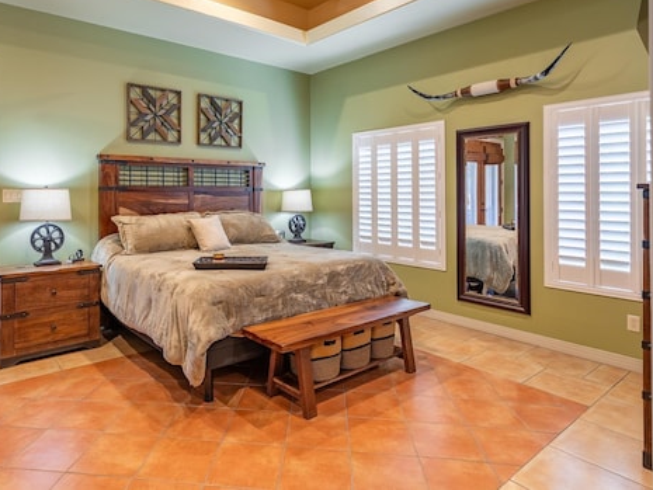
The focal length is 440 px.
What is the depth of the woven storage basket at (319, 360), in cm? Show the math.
Edges: (289, 359), (341, 359)
True size ~ 32.8 cm
Size in the image = 341 - 289 = 52 px
Distance from the camera = focal length * true size / size in the image = 440 * 32.8 / 52 = 277.5 cm
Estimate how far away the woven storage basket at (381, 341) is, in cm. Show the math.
Edges: (383, 323), (382, 359)
True size ~ 25.6 cm
Size in the image = sqrt((383 - 382)**2 + (359 - 323)**2) = 36 px
Distance from the camera = focal length * true size / size in the image = 440 * 25.6 / 36 = 312.9 cm
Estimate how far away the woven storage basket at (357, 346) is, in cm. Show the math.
Edges: (356, 331), (356, 369)
True size ~ 25.4 cm
Size in the image = 369 - 331 = 38 px
Distance from the camera = focal length * true size / size in the image = 440 * 25.4 / 38 = 294.1 cm
